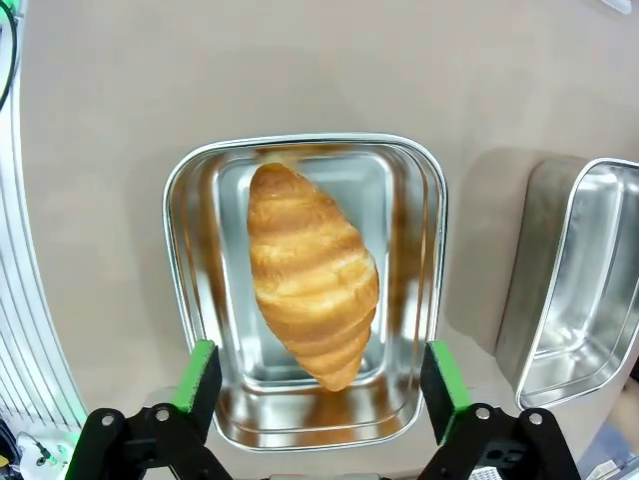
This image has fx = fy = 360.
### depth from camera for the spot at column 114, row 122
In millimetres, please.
About 185 millimetres.

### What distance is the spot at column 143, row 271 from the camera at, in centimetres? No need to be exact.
About 22 centimetres.

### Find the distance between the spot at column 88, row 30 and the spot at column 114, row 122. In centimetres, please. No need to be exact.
About 7 centimetres.

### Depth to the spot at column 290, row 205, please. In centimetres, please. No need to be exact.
About 18 centimetres.

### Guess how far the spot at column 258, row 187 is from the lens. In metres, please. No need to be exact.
About 0.18 metres.

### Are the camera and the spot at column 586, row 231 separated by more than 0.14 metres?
Yes.

